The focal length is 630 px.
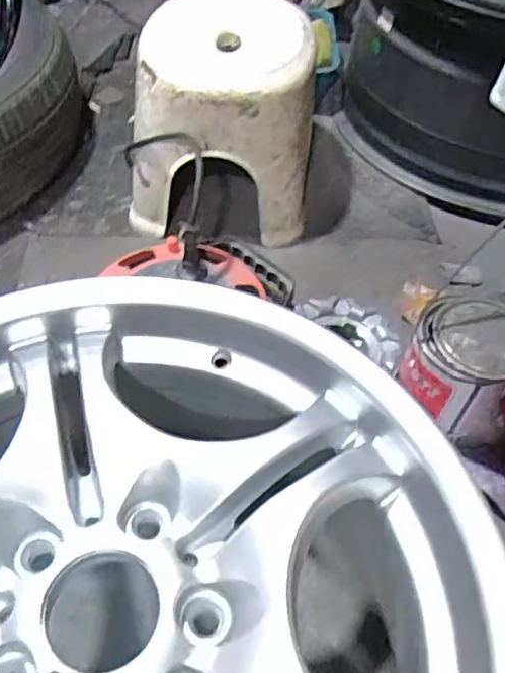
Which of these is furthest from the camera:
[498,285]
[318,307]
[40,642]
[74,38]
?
[74,38]

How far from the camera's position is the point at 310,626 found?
0.571 m

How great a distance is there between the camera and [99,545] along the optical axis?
15.69 inches

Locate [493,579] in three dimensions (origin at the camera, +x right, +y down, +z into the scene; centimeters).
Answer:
(13.9, 13.9, 37.6)

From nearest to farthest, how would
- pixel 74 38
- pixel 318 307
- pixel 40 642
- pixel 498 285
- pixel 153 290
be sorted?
1. pixel 40 642
2. pixel 153 290
3. pixel 318 307
4. pixel 498 285
5. pixel 74 38

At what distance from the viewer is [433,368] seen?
61.2cm

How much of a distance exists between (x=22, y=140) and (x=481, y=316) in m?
0.584

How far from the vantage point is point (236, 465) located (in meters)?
0.435

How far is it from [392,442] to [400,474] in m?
0.021

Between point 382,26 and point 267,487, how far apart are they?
0.713 metres

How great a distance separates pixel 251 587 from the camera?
0.384 m

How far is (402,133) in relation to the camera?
0.903 metres

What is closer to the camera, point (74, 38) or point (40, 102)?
point (40, 102)

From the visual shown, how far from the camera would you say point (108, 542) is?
0.399 m

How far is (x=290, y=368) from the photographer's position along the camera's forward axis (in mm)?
494

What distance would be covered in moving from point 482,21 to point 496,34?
0.076 feet

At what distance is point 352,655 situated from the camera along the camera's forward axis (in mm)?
561

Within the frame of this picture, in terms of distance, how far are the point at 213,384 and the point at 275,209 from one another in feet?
1.152

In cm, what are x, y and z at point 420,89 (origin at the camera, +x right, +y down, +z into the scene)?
(23.2, -34.1, 84.6)

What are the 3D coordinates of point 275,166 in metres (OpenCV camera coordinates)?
(0.029, -0.209, 0.759)

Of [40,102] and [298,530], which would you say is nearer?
[298,530]

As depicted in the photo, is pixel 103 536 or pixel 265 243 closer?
pixel 103 536

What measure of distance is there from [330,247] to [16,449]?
541 millimetres
